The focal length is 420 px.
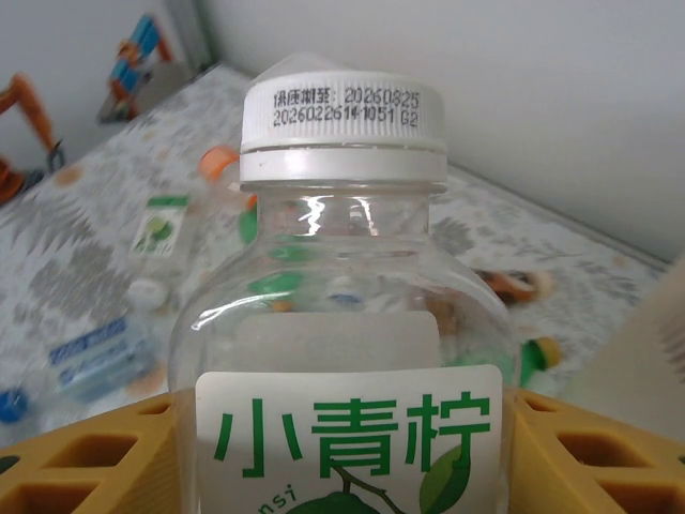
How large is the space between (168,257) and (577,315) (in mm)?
467

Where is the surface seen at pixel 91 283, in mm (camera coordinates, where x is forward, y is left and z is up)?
(522, 314, -34)

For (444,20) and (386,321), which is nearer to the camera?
(386,321)

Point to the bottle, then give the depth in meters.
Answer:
(343, 321), 0.069 meters

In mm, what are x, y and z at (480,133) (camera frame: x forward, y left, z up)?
(581, -189, 170)

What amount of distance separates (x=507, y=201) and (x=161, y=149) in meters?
0.520

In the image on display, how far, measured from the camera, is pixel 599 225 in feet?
1.826

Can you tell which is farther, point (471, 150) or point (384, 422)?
point (471, 150)

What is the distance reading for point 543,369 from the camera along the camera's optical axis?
401 mm

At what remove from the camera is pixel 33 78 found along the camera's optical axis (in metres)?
0.617

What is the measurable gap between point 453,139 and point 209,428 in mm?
612

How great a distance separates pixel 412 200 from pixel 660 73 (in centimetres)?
46.5

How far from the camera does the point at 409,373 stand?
6.9cm

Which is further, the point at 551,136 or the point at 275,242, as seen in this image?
the point at 551,136

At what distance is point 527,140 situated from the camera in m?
0.542

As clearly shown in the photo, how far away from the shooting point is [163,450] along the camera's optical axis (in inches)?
2.64

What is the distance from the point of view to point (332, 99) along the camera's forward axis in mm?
75

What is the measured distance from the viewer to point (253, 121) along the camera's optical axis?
8.1cm
